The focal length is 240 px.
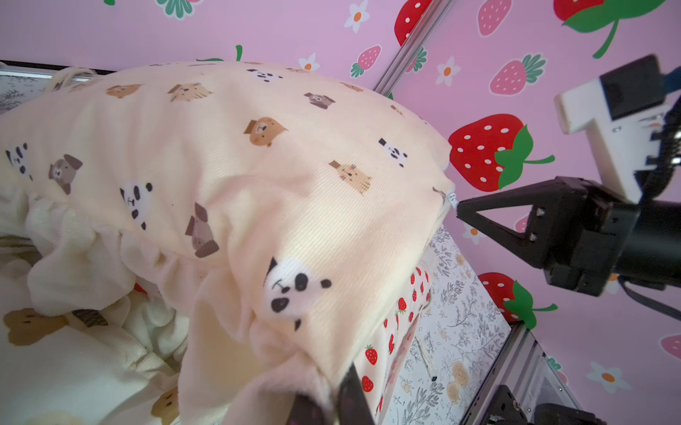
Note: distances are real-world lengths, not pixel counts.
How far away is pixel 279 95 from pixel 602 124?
0.739 ft

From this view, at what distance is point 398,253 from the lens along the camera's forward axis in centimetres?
10.8

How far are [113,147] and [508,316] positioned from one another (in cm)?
80.9

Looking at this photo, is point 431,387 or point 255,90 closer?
point 255,90

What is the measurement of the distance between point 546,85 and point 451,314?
475 millimetres

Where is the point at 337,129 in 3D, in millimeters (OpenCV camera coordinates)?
(2, -60, 173)

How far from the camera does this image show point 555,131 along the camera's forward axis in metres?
0.48

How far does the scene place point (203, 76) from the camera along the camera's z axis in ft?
0.64

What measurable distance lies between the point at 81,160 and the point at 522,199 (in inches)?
13.95

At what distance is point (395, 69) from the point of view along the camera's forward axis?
2.253 ft

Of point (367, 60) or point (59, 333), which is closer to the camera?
point (59, 333)

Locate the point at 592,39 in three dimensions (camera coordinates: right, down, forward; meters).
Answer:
(0.459, -0.297, 0.423)

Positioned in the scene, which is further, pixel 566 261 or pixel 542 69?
pixel 542 69

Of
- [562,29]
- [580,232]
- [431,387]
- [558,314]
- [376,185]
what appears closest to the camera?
[376,185]

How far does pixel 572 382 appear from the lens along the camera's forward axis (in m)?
0.55

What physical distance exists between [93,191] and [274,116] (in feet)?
0.48

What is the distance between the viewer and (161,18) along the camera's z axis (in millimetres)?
375

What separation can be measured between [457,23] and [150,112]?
2.267ft

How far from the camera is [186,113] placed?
16.1cm

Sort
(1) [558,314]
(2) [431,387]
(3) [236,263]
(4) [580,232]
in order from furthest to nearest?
(1) [558,314]
(2) [431,387]
(4) [580,232]
(3) [236,263]

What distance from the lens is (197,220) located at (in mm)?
133

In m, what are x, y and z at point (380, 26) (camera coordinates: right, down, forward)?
(0.111, -0.432, 0.574)

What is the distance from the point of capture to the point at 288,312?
0.283 ft
